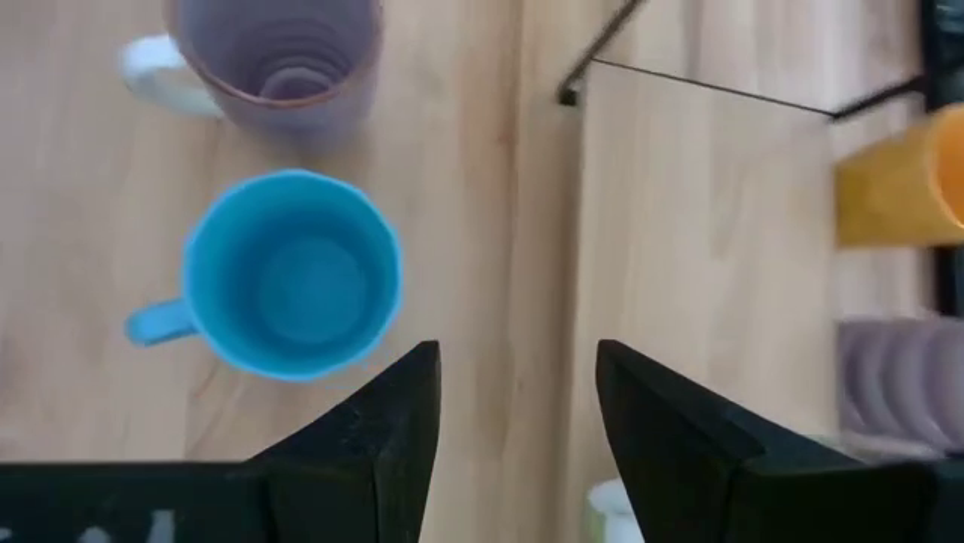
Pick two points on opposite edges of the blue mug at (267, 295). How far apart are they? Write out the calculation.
Real span ≈ 8.6 cm
Edges: (249, 370), (299, 171)
Span in pixels = √((299 − 249)² + (370 − 171)²) = 205 px
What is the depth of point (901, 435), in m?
0.337
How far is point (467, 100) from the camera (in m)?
0.329
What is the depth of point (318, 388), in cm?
28.7
